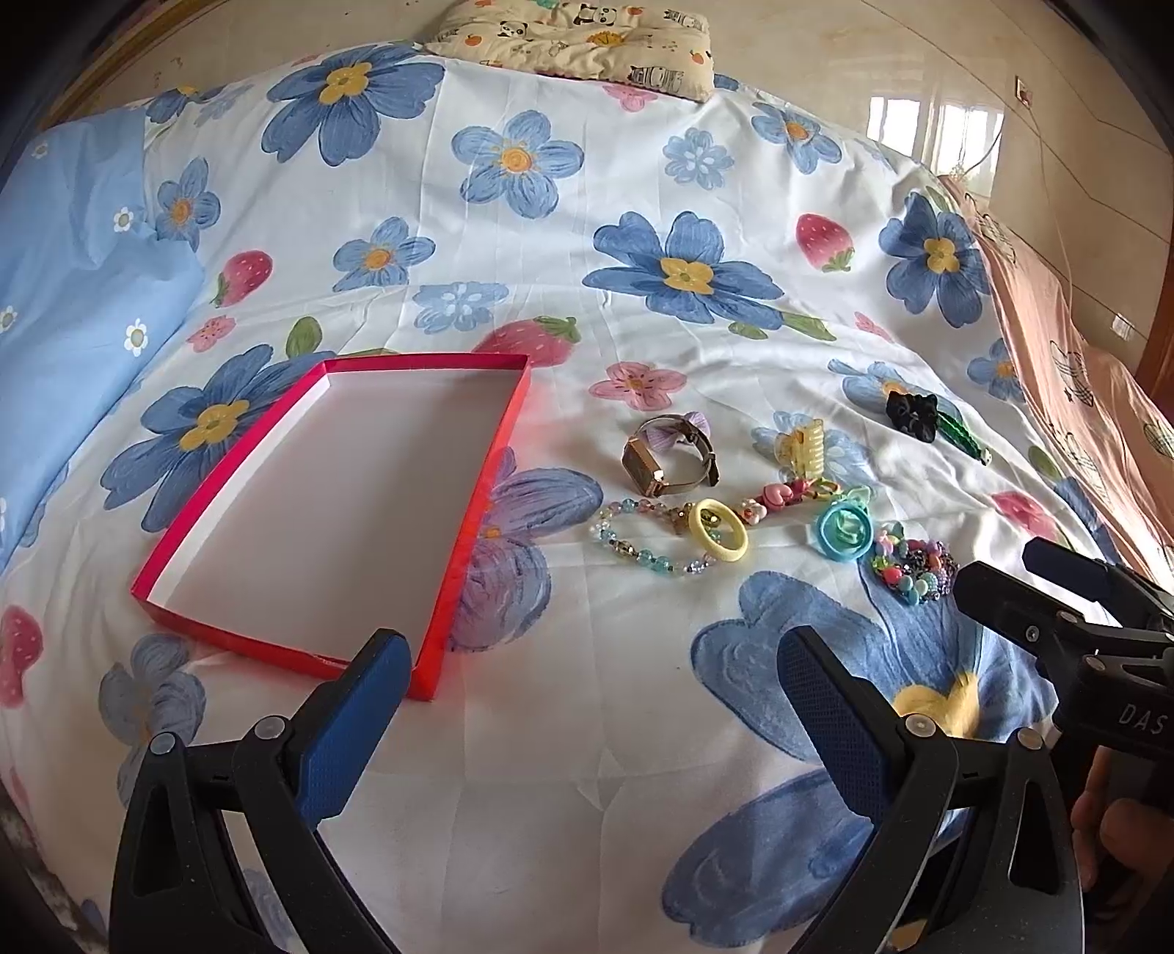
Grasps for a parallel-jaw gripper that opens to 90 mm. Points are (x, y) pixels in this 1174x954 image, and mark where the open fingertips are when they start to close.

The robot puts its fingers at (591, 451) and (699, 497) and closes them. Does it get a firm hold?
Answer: Yes

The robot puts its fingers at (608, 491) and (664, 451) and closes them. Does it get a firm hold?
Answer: Yes

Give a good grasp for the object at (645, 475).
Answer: [[629, 487], [665, 465]]

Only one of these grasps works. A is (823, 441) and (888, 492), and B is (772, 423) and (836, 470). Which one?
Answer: B

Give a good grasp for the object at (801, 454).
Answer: [[781, 424], [826, 475]]

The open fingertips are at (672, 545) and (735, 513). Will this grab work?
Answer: Yes

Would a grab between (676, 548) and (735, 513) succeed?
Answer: Yes

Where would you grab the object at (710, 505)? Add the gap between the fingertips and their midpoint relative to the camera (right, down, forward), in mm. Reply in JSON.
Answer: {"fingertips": [[667, 523], [765, 551]], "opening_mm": 57, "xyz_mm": [67, 19, 242]}

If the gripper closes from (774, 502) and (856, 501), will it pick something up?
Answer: No

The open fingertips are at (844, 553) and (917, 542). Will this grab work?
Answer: No

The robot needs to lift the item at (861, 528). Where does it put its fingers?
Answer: [[817, 505], [886, 556]]

